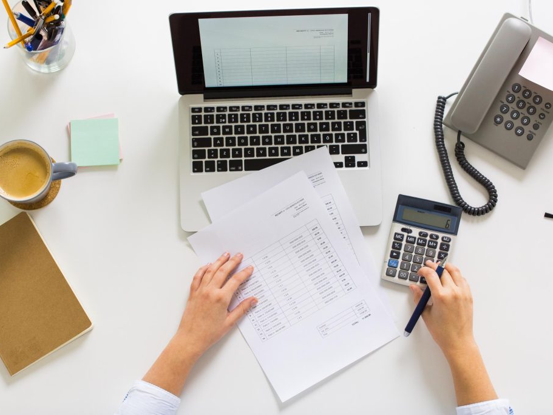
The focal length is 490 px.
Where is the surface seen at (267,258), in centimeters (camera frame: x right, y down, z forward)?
(-2, 9, 90)

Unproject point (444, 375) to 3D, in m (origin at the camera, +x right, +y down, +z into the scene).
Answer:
(0.30, 0.30, 0.87)

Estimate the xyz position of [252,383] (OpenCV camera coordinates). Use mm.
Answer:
(-43, 314, 876)

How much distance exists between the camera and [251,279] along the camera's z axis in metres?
0.90

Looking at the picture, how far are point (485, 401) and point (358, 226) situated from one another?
1.20 feet

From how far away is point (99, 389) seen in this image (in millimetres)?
889

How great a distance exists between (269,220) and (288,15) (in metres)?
0.36

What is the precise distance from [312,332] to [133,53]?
0.63m

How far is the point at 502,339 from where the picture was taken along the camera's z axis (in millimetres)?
877

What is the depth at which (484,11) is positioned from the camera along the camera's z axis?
95cm

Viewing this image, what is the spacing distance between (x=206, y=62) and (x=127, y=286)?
1.41 ft

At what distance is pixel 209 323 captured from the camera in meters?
0.86

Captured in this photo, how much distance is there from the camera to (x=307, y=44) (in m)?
0.85

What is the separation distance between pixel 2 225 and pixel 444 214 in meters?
0.81

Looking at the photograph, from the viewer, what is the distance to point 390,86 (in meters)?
0.94

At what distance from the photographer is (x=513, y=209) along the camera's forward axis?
0.90m

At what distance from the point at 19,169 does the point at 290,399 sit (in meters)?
0.63

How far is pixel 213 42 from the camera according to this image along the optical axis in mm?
847
